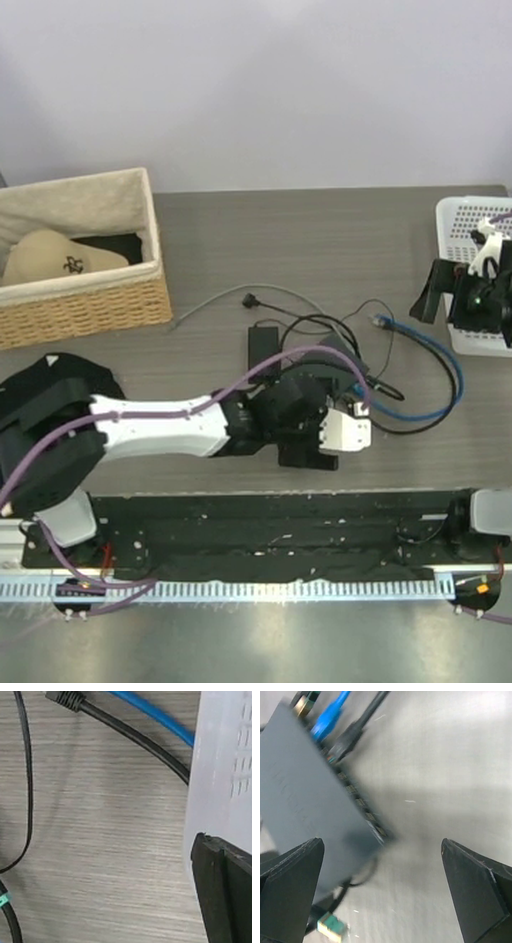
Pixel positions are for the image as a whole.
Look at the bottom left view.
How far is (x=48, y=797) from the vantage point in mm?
294

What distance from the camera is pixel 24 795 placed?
29.7 centimetres

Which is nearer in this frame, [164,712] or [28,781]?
[164,712]

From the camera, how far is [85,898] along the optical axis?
0.30m

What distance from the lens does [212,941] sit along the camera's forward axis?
5.67 inches

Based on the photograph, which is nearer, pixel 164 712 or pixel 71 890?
pixel 164 712

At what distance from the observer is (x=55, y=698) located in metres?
0.27

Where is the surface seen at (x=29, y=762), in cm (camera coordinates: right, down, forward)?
(-6.3, -3.6, 28.9)

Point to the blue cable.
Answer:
(131, 699)

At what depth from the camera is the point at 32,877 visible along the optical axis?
307 millimetres

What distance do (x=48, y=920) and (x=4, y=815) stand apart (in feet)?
0.26

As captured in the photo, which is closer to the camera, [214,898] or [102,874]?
[214,898]

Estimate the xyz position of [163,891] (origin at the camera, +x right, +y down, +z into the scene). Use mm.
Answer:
(22, 46, 289)

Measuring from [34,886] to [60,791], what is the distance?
2.76 inches

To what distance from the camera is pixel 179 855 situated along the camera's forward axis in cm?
28.2

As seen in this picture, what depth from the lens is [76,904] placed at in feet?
1.00

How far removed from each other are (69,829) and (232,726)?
15.5 centimetres

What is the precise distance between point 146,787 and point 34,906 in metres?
0.12
